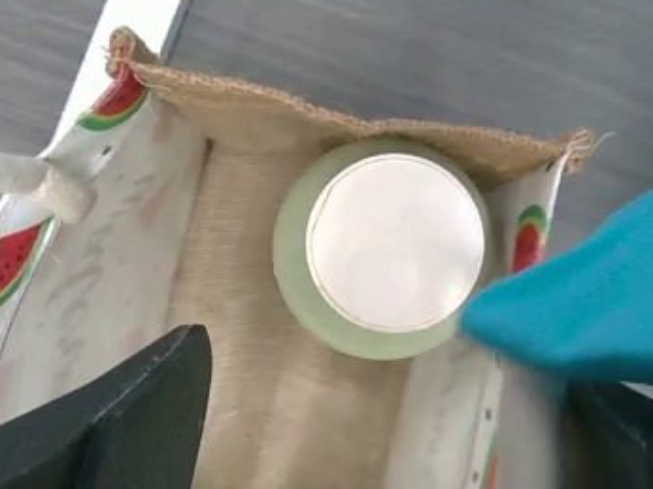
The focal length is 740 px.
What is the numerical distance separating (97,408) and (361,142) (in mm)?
123

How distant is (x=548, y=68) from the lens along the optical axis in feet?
1.16

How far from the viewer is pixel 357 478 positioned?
0.34 meters

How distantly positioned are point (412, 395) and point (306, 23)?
18.0 centimetres

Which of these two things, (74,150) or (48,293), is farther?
(48,293)

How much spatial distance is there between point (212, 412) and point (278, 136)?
0.14m

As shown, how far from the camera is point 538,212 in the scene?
0.670 ft

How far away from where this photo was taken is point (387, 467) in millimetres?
337

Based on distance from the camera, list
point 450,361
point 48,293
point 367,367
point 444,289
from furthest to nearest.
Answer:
point 367,367
point 450,361
point 48,293
point 444,289

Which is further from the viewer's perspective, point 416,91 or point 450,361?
point 416,91

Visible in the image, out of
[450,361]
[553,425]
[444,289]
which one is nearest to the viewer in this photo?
[553,425]

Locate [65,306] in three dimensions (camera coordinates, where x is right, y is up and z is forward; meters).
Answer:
(-0.091, -0.022, 0.263)

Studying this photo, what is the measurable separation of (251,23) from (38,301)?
17.5cm

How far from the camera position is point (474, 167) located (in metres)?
0.22

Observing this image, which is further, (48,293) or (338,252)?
(48,293)

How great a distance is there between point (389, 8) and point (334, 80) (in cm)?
4.4

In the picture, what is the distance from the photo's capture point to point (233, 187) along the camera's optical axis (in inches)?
13.67

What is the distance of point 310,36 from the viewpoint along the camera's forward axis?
354 millimetres

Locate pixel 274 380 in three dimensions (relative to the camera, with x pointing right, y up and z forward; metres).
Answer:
(-0.024, -0.063, 0.345)

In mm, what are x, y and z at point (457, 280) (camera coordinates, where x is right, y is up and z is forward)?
(34, -9, 192)

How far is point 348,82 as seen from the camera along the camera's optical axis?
0.35 meters

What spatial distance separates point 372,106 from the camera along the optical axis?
1.156 feet

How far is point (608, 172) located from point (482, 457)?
0.19m
